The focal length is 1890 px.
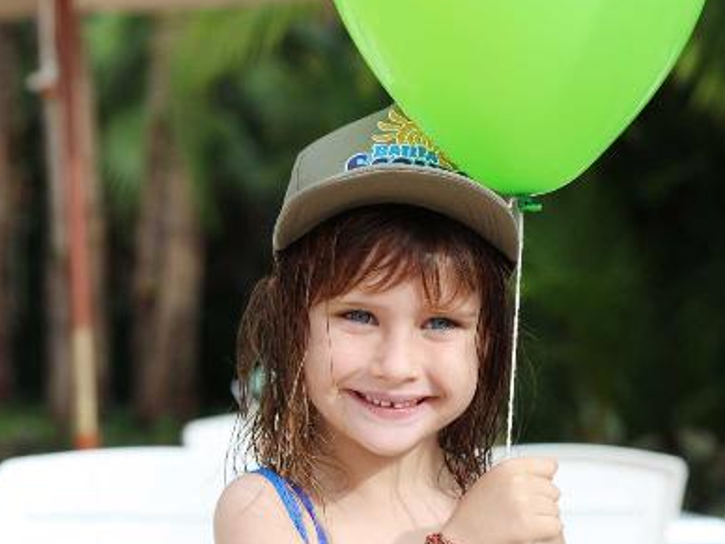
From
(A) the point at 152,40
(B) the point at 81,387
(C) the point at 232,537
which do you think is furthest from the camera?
(A) the point at 152,40

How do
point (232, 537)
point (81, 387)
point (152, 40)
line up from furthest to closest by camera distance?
1. point (152, 40)
2. point (81, 387)
3. point (232, 537)

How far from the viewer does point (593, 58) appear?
192 centimetres

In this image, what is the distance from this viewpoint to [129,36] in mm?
15157

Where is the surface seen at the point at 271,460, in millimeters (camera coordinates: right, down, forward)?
(-96, 199, 1995)

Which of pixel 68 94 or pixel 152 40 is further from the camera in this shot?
pixel 152 40

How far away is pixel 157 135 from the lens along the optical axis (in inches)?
487

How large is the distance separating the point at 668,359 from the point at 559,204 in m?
0.80

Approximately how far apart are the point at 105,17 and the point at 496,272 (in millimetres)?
12302

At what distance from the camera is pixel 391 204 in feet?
6.53

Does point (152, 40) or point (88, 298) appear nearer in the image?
point (88, 298)

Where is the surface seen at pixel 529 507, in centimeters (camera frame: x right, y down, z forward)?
(16, 23, 185)

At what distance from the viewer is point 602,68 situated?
193cm

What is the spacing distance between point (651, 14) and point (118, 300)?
1699cm

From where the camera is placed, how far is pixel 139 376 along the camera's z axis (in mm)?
14966

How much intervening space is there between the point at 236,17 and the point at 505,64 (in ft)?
17.9

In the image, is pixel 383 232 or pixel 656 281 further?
pixel 656 281

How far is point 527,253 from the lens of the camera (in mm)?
7083

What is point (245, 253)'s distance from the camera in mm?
17583

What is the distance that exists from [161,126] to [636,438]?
18.2 feet

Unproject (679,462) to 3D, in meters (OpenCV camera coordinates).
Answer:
(0.49, 0.29, 2.91)

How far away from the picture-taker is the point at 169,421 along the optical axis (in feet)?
40.7

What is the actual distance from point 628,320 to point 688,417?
0.52 metres
